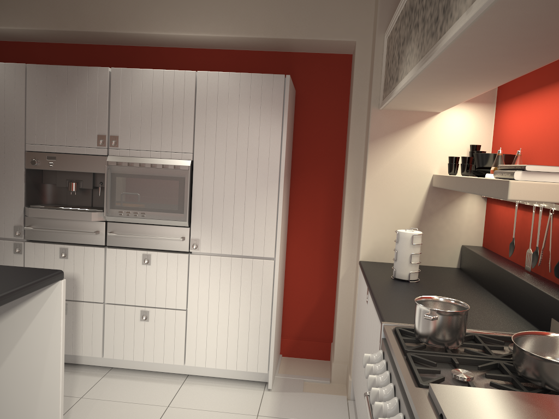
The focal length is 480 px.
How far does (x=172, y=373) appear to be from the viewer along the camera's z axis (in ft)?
12.3

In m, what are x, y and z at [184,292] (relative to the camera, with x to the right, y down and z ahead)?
(-0.69, 0.63, 3.52)

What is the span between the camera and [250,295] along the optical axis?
348 cm

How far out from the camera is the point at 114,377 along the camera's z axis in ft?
11.9

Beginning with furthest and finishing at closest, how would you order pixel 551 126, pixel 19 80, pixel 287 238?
pixel 287 238 > pixel 19 80 > pixel 551 126

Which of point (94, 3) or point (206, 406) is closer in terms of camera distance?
point (206, 406)

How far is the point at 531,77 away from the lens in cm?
270

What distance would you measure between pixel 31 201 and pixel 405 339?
3.00 metres

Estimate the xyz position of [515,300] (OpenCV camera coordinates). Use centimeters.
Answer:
(116, 47, 239)

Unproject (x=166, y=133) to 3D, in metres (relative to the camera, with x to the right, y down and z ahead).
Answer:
(-0.80, -0.52, 3.43)

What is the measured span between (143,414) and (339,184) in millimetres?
2276

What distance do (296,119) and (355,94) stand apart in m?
0.65

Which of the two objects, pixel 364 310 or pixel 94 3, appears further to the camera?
pixel 94 3

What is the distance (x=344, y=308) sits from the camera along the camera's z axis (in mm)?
3729

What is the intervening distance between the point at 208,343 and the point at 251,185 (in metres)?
1.20

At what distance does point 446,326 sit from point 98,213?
2609mm

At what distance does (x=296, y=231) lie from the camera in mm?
4148

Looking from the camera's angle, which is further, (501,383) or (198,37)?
(198,37)

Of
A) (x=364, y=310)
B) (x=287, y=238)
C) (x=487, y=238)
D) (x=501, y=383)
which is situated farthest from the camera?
(x=287, y=238)

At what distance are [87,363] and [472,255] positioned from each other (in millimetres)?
2939

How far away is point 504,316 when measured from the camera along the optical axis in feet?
7.42

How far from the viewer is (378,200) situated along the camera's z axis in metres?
3.37

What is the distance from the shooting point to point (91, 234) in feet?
11.5
